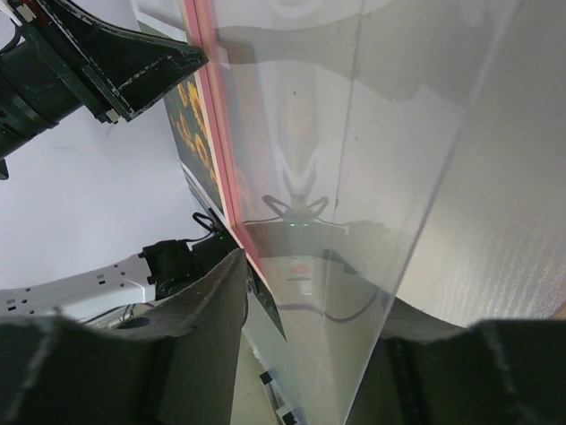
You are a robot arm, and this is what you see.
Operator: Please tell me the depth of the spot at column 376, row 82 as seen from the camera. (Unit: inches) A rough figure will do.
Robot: 6 inches
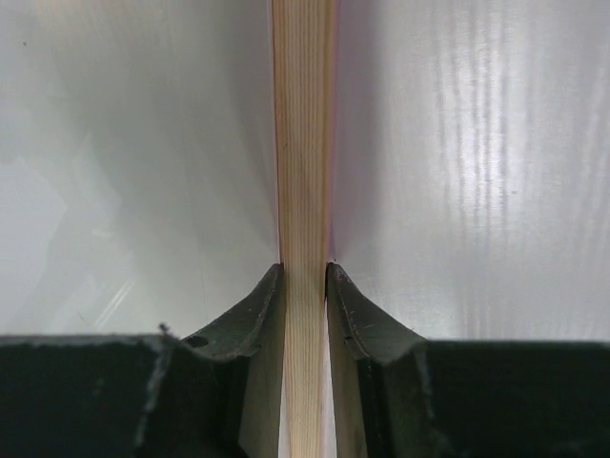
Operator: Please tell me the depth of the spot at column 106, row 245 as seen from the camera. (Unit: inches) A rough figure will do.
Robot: 7 inches
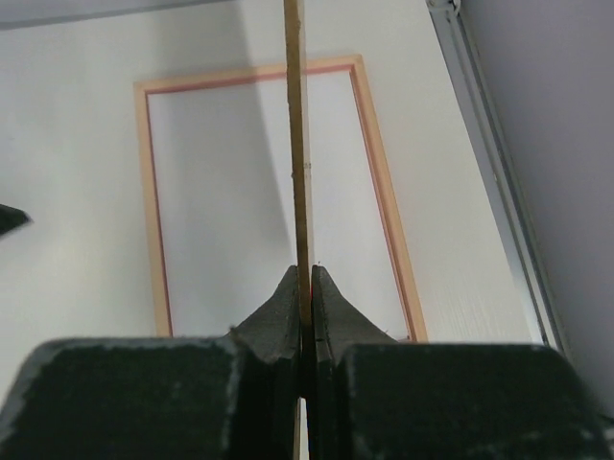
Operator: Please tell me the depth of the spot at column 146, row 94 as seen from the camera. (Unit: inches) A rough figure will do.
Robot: 21 inches
